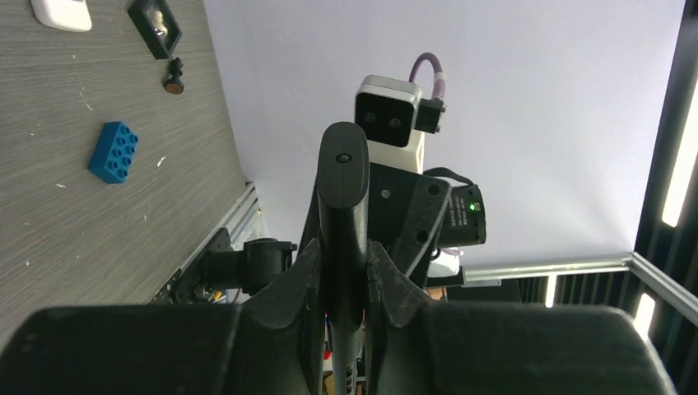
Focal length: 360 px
Q1. With the gripper camera fixed, should the white remote be shifted right or left to centre it horizontally?
A1. Right

Q2. Picture the camera frozen in place: which way must the blue block located at (114, 150) move to reach the horizontal centre of the image?
A2. Right

